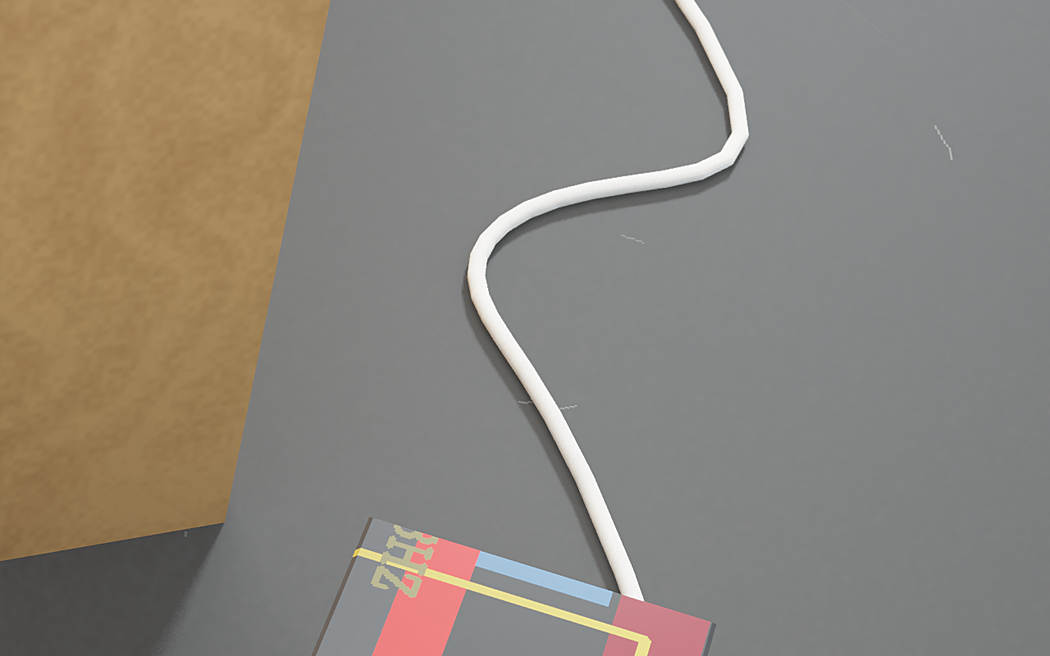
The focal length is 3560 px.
Measured in 3D, the distance from pixel 830,155 to pixel 47,271 is 10.4 inches.
The vector from pixel 371,582 to pixel 416,171 has a length of 9.1 inches.
Pixel 830,155 is at a depth of 33.4 inches.
Pixel 161,366 lies at a distance from pixel 330,591 of about 2.3 inches.
Comparing pixel 416,171 and pixel 330,591, the smaller distance from the camera belongs to pixel 330,591.
Pixel 371,582 has a depth from the camera of 23.2 inches.
